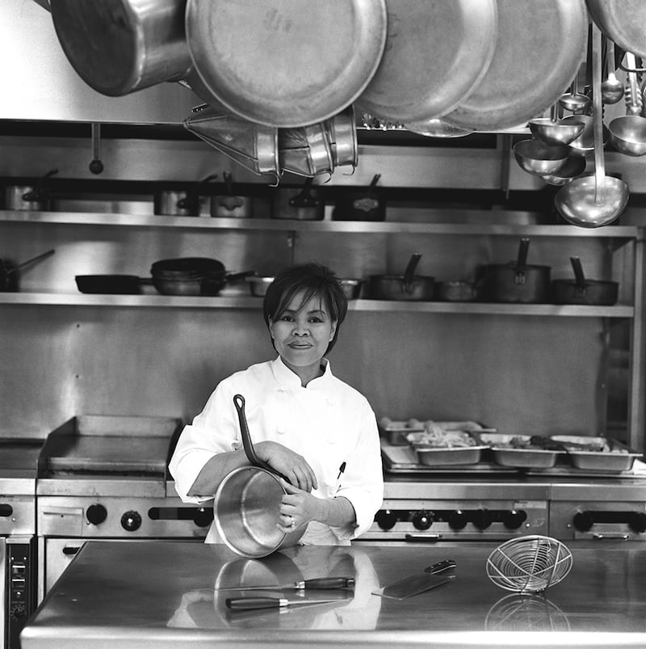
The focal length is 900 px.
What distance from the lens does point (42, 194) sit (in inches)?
153

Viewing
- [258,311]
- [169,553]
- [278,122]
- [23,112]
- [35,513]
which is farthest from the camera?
[258,311]

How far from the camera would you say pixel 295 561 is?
2.15 meters

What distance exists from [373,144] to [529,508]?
1.81 m

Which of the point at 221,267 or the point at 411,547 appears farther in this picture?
the point at 221,267

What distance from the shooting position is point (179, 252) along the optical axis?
425cm

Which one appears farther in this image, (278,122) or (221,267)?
(221,267)

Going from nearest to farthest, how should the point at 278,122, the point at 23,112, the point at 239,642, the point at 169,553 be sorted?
1. the point at 278,122
2. the point at 239,642
3. the point at 169,553
4. the point at 23,112

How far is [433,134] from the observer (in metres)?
1.81

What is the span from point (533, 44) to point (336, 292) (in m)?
1.44

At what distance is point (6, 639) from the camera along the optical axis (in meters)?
3.26

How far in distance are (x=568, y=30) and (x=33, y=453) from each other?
296cm

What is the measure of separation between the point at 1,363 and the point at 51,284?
441 mm

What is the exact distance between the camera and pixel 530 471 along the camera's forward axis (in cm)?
364

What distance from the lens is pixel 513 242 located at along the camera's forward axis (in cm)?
432

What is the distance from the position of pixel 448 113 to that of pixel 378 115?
13 cm

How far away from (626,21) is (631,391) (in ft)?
9.97

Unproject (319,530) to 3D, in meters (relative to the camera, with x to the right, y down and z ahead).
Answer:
(-0.01, 0.59, 2.59)

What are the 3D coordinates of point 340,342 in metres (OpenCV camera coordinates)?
(0.08, 0.09, 4.31)

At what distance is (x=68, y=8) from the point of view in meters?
1.28

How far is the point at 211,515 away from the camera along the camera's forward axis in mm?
3422

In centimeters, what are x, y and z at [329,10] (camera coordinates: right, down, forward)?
(1, -43, 123)

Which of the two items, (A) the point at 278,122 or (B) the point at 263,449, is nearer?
(A) the point at 278,122
